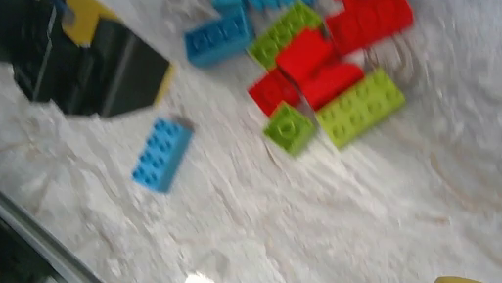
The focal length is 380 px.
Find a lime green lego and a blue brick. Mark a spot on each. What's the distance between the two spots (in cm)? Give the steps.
Lime green lego: at (375, 97), depth ≈ 29.3 cm
Blue brick: at (168, 141), depth ≈ 35.0 cm
Gap across the image ≈ 17.7 cm
Depth gap = 35.0 - 29.3 = 5.7 cm
Total distance = √(gap across the image² + depth gap²) = √(17.7² + 5.7²) = 18.6 cm
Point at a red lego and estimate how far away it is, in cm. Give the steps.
Pixel: (384, 14)
Opposite edges: (331, 38), (408, 3)
Span in pixels = √((408 - 331)² + (38 - 3)²) = 85 px
Actual span ≈ 6.4 cm
Distance = focal length × actual span / span in pixels = 380 × 6.4 / 85 = 28.6 cm
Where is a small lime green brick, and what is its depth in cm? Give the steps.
Pixel: (290, 128)
Opposite edges: (271, 115), (307, 142)
Span in pixels = √((307 - 271)² + (142 - 115)²) = 45 px
Actual span ≈ 3.7 cm
Distance = focal length × actual span / span in pixels = 380 × 3.7 / 45 = 31.2 cm
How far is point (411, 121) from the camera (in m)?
0.30
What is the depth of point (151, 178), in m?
0.34
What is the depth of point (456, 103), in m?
0.29
